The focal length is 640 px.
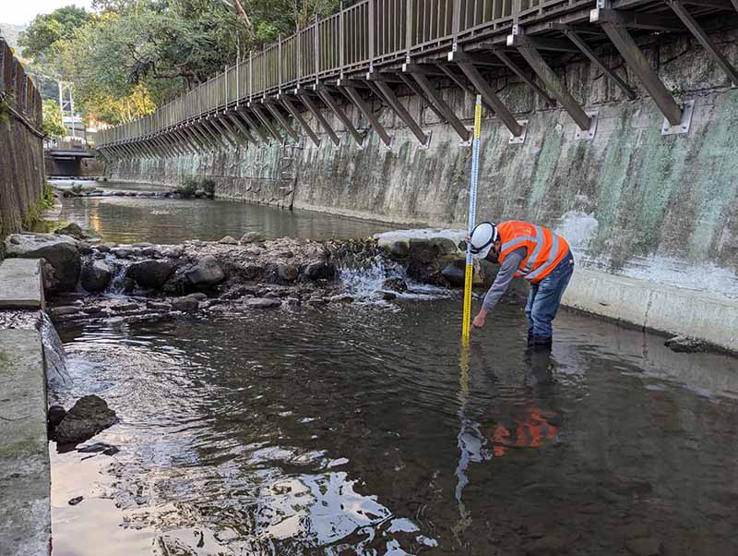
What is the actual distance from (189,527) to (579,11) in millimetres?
9097

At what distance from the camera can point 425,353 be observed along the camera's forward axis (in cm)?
793

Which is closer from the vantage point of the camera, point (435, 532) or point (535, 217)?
point (435, 532)

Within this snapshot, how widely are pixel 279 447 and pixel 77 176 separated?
77.1 meters

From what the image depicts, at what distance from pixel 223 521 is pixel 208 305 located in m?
6.45

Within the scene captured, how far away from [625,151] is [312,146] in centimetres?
1646

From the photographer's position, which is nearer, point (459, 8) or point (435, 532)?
point (435, 532)

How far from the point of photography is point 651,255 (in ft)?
31.1

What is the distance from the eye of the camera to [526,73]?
13.1m

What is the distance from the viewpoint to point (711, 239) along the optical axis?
28.2ft

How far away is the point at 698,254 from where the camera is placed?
8.71 meters

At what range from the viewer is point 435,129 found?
17234 millimetres

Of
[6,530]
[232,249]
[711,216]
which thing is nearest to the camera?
[6,530]

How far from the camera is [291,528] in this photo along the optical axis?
397cm

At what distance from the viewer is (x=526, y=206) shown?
12.9 meters

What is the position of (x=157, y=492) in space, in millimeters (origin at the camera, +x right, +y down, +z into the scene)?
(-1446, 1465, 4340)

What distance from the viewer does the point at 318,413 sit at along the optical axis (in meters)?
5.88

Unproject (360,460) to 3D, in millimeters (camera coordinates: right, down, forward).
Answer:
(-68, 1418, 4945)

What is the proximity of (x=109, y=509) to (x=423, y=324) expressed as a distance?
5.90 m

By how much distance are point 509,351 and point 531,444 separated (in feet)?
9.34

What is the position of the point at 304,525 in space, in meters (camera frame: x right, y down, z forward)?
(-0.41, 1.56, 4.02)

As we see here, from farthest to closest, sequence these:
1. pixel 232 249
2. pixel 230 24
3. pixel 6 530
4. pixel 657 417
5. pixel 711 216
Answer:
pixel 230 24, pixel 232 249, pixel 711 216, pixel 657 417, pixel 6 530

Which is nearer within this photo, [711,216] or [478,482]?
[478,482]
